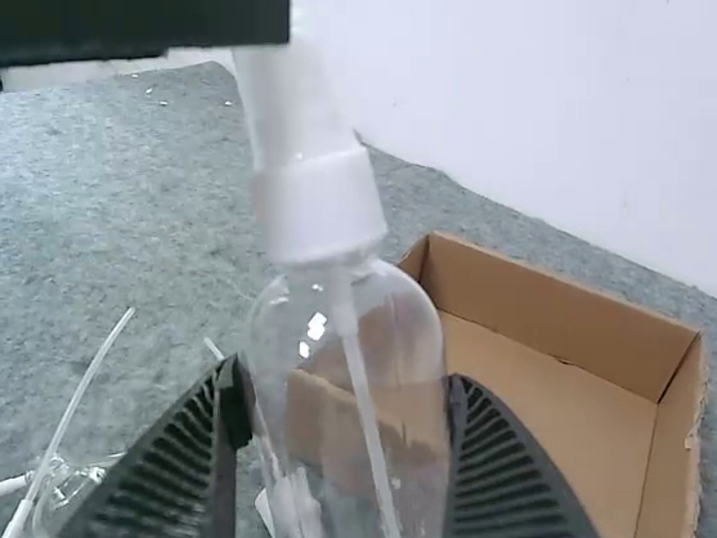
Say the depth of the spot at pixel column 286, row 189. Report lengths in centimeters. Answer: Somewhere near 9.2 cm.
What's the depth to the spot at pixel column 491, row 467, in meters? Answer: 0.093 m.
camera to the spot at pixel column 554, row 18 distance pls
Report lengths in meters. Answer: Looks like 0.467 m.
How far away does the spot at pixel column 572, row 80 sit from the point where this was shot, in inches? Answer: It's roughly 18.9 in from the lens.
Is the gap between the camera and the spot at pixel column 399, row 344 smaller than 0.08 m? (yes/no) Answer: no
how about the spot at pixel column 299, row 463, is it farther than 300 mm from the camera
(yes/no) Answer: no
